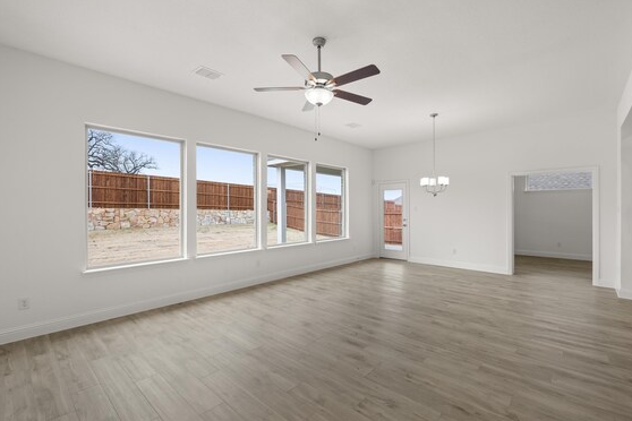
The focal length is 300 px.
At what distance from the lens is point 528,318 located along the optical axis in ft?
11.9

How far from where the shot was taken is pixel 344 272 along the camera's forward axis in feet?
21.0

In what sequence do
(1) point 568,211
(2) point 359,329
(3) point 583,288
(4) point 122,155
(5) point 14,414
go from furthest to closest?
(1) point 568,211 → (3) point 583,288 → (4) point 122,155 → (2) point 359,329 → (5) point 14,414

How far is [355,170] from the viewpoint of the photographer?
25.4 ft

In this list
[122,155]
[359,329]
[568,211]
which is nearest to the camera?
[359,329]

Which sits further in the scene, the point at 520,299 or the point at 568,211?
the point at 568,211

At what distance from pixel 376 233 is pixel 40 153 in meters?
6.99

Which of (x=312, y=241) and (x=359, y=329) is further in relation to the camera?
(x=312, y=241)

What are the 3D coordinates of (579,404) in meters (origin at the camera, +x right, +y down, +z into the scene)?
(1.85, 1.36, 2.02)

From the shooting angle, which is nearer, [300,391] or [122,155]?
[300,391]

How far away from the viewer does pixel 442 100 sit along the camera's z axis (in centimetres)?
456

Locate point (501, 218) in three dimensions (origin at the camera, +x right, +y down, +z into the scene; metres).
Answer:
(3.91, 0.18, 6.12)

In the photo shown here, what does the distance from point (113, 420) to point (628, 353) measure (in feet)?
14.2

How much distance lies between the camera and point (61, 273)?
3497 millimetres

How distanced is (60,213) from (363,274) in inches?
195

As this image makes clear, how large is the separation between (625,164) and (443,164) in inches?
124

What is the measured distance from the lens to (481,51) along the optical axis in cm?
315

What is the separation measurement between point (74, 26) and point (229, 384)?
11.6 feet

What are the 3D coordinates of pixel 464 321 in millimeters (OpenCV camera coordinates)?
(1816, 1356, 3538)

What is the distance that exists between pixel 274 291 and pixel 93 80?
3.81 meters

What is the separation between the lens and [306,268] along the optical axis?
635cm

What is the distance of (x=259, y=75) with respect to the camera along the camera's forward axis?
3764 millimetres

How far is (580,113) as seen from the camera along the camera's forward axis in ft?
16.9
